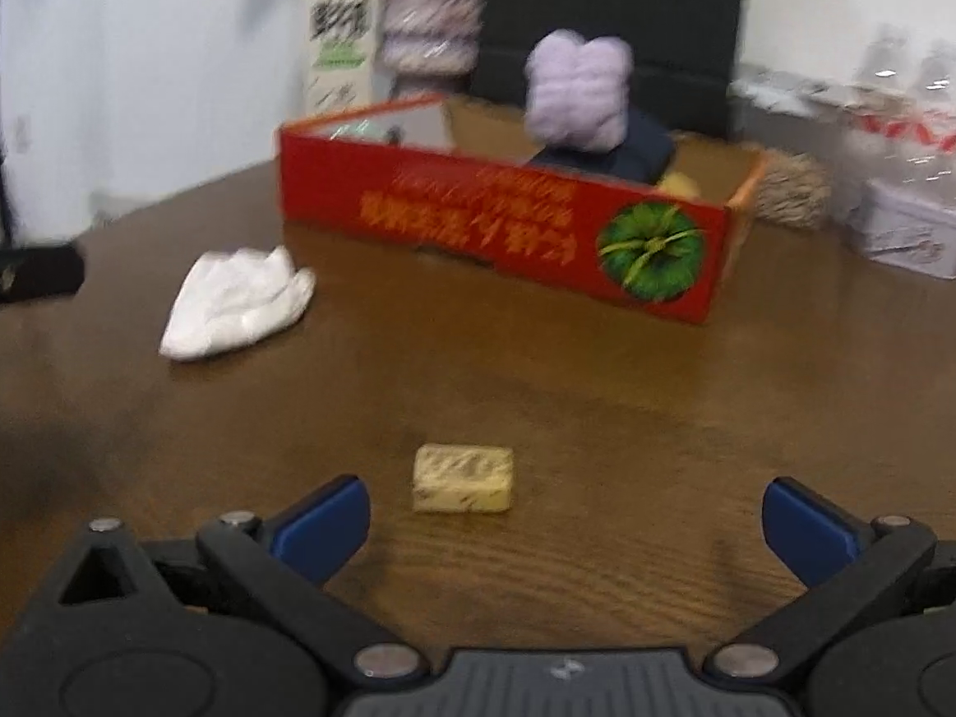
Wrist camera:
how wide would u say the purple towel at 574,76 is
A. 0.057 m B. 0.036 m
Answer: A
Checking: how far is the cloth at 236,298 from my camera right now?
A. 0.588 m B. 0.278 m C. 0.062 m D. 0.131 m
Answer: B
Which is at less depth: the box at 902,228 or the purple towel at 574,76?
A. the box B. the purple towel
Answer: B
